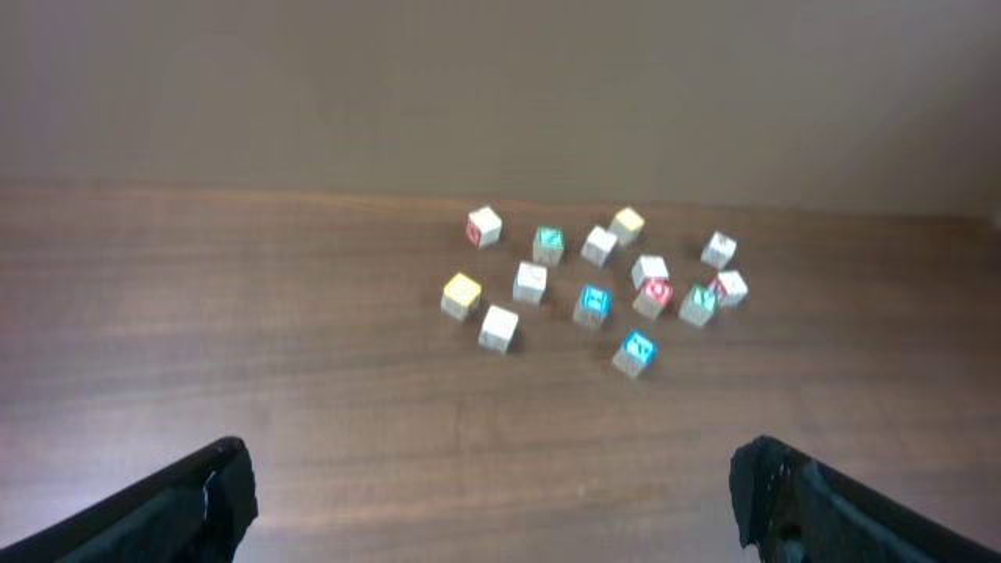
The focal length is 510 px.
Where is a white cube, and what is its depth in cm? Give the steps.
Location: (502, 319)
Edge pixels: (491, 349), (505, 309)
Apparent size = √((505 − 491)² + (349 − 309)²) = 42 px
Physical size ≈ 4.3 cm
Distance = focal length × physical size / apparent size = 510 × 4.3 / 42 = 52.2 cm
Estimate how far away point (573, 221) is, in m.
0.656
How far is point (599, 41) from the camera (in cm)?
51.0
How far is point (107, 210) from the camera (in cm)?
53.6
